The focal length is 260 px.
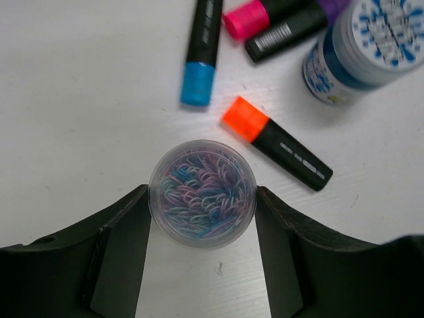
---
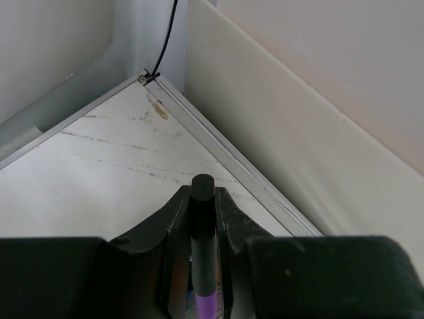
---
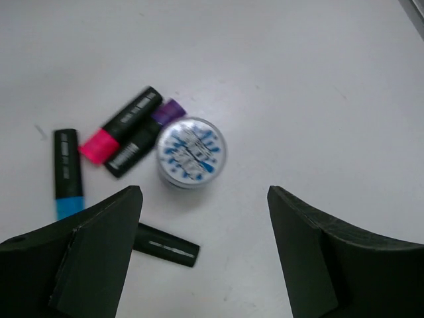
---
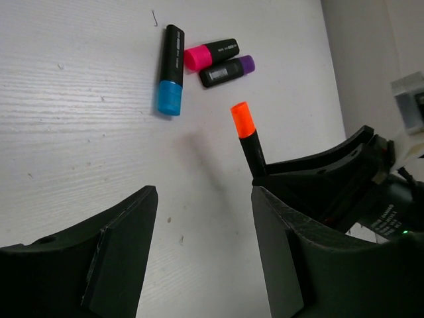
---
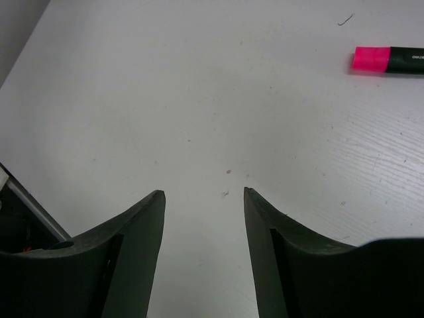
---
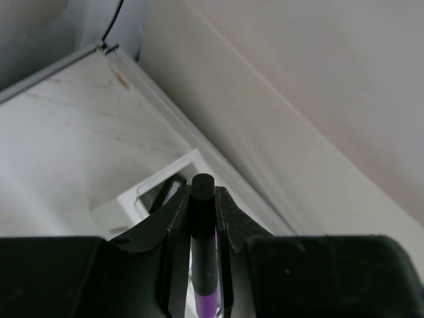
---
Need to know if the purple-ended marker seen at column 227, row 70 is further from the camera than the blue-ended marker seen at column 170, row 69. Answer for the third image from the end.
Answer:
Yep.
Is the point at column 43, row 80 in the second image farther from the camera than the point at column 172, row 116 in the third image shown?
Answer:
Yep.
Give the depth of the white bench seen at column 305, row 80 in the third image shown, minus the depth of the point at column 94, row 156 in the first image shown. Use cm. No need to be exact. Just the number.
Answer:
13
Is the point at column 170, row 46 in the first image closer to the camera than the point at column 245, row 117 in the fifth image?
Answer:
Yep.
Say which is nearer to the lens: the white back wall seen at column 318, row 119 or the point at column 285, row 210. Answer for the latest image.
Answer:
white back wall seen at column 318, row 119
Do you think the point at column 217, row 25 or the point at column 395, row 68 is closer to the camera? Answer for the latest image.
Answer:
point at column 395, row 68
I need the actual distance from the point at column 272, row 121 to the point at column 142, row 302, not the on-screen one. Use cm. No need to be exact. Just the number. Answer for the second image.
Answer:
32
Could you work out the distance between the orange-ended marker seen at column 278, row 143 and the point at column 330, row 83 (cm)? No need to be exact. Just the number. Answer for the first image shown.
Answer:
6
